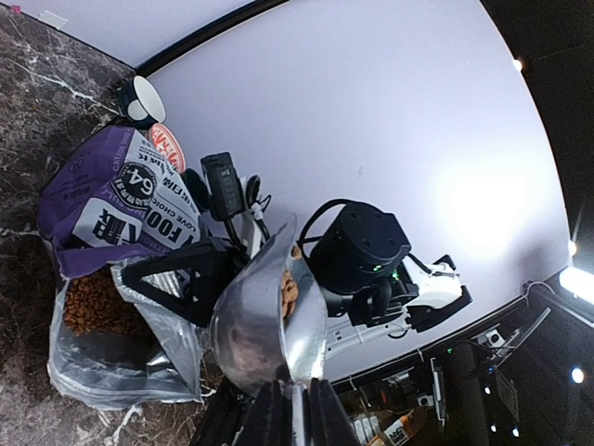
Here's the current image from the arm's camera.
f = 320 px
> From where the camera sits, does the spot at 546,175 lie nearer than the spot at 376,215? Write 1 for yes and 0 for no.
0
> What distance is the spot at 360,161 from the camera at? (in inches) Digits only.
29.0
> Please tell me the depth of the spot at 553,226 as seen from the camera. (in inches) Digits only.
27.1
